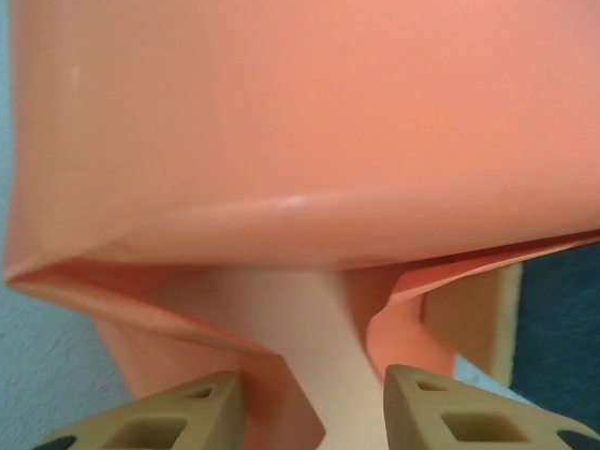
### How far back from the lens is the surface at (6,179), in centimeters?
11.0 cm

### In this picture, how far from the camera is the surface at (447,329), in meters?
0.131 m

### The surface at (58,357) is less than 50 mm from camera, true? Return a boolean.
False

